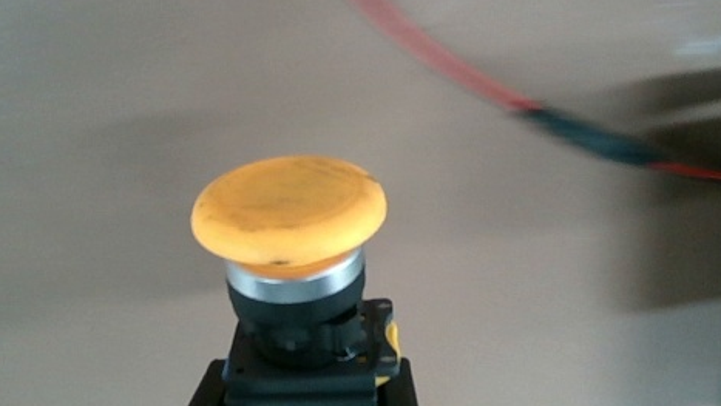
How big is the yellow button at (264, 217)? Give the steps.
Actual size ≈ 3.9 cm
Opposite edges: (192, 217), (383, 217)
Size in the image = 383 - 192 = 191 px
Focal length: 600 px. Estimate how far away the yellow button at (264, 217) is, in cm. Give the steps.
Depth = focal length · actual size / size in the image = 600 · 3.9 / 191 = 12.3 cm
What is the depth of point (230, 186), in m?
0.13
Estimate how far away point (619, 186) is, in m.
0.25
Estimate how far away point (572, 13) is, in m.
0.21
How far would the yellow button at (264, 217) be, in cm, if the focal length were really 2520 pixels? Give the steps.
Depth = focal length · actual size / size in the image = 2520 · 3.9 / 191 = 51.5 cm
